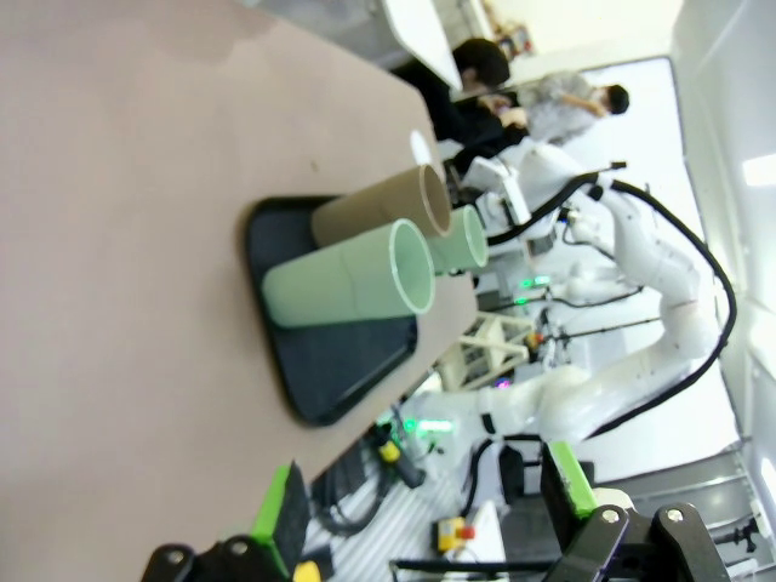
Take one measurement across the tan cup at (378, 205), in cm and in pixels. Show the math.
True span ~ 16.9 cm
Endpoints: (314, 211), (449, 199)
Apparent span = sqrt((449 - 314)**2 + (211 - 199)**2) = 136 px
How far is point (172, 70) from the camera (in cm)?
36.5
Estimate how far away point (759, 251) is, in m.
2.377
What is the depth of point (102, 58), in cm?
29.0
